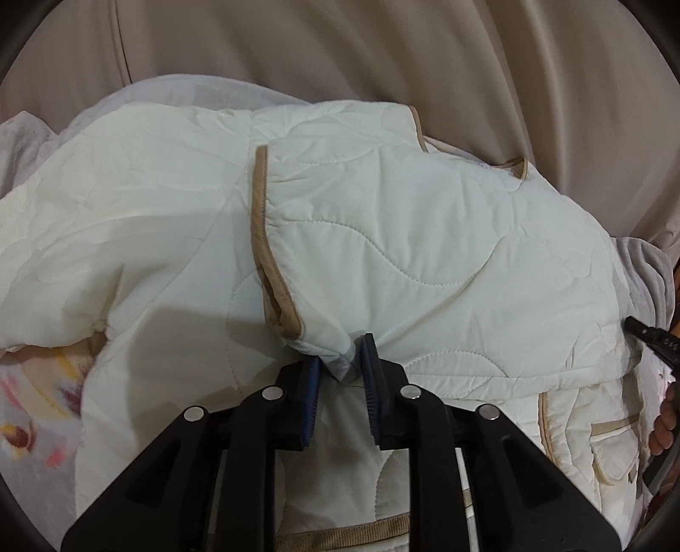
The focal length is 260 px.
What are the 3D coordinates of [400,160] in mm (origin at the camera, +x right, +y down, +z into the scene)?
(42, -79, 164)

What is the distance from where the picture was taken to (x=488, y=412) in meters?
0.06

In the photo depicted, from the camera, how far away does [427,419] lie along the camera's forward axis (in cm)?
6.1

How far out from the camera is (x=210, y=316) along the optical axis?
0.370 feet

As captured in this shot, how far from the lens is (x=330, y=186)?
142mm

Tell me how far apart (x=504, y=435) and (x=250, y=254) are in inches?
5.18

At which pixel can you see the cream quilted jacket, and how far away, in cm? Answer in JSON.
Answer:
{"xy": [382, 254], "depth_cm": 13.1}

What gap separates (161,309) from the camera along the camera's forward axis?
102mm

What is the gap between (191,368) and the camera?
0.10 m

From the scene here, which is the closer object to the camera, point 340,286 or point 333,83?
point 340,286

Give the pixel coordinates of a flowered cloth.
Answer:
(38, 403)

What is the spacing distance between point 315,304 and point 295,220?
0.05 meters

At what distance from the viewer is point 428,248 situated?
13.8 centimetres

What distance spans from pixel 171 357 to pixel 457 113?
13.20 inches

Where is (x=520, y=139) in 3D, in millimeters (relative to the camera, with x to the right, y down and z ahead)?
(232, -175, 241)

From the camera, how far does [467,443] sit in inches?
2.30

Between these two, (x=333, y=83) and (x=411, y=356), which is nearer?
(x=411, y=356)

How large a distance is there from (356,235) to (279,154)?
7.8 cm

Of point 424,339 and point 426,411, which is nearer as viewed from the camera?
point 426,411
